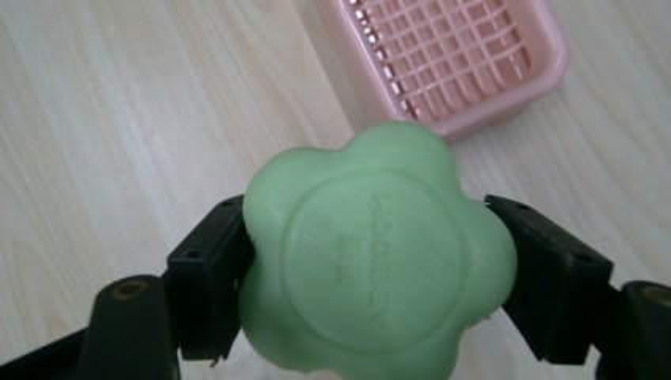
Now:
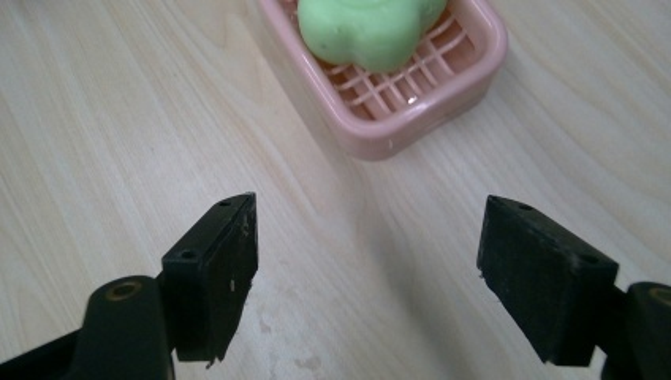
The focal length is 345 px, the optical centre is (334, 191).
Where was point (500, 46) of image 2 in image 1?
[559, 68]
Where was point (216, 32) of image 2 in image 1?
out of view
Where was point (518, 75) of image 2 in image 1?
[560, 92]
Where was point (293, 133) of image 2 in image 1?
[332, 116]
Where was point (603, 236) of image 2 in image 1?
[613, 257]
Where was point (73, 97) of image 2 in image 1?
[89, 37]
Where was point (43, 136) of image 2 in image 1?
[51, 76]
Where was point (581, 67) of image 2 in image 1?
[620, 94]
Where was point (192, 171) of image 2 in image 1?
[220, 140]
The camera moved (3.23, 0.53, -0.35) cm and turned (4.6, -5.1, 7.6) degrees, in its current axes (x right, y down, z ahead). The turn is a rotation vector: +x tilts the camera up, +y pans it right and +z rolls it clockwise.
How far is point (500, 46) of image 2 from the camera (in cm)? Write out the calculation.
Same point in image 1: (559, 68)
Lens distortion: small
With the camera's turn undone = (559, 68) rotated by (-4.6, 5.1, -7.6) degrees = (580, 60)
Parallax in x = 580 - 500 = 80 px
Pixels from centre = 580 - 334 = 246 px
Depth = (focal length × move right - pixels from centre × move ahead) / parallax = (345 × 3.23 - 246 × (-0.35)) / 80 = (1114.35 - (-86.1)) / 80 = 1200.45 / 80 = 15.0 cm
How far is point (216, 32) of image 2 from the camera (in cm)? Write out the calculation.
Same point in image 1: out of view, so can't triangulate
Estimated depth ≈ 19.8 cm
